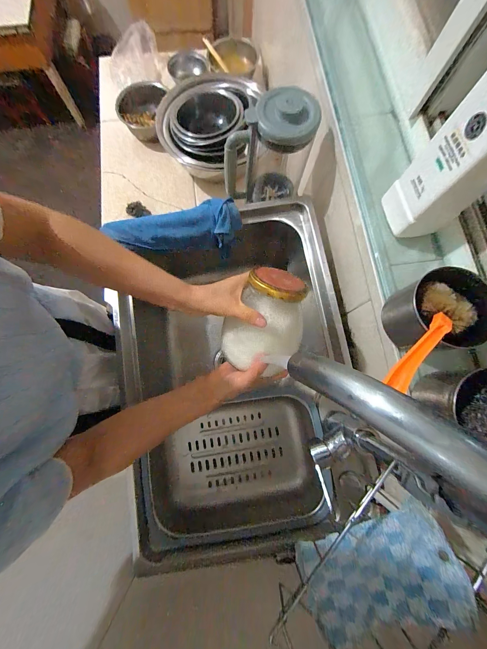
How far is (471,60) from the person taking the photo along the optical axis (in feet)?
1.16

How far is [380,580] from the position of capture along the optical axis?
20.7cm

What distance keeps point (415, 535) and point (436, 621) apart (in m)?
0.05

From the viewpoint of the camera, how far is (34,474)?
0.732 ft

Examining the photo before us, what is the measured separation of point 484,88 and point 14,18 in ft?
7.05

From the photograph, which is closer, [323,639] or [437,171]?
[323,639]

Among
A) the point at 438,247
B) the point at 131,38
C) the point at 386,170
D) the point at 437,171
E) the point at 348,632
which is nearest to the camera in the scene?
the point at 348,632

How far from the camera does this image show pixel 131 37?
819 millimetres

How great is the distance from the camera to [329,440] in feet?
1.22

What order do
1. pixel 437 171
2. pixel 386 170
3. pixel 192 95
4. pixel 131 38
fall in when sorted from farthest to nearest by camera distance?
pixel 131 38 → pixel 192 95 → pixel 386 170 → pixel 437 171

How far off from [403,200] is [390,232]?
0.162 ft

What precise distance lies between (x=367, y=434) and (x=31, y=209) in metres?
0.51

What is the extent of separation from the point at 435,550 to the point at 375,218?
16.81 inches

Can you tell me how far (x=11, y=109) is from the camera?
4.741ft

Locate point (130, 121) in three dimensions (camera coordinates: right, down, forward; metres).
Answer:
(-0.355, -0.623, 0.720)

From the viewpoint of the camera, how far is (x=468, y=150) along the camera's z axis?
0.892ft

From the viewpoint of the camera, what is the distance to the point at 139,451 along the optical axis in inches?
12.82

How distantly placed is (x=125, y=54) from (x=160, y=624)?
1.51m

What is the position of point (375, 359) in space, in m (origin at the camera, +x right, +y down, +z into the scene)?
(0.241, 0.064, 0.446)

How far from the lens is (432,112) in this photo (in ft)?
1.32

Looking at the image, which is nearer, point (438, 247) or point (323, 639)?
point (323, 639)

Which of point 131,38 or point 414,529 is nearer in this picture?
point 414,529

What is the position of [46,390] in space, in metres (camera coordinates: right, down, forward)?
(-0.234, 0.077, 0.263)
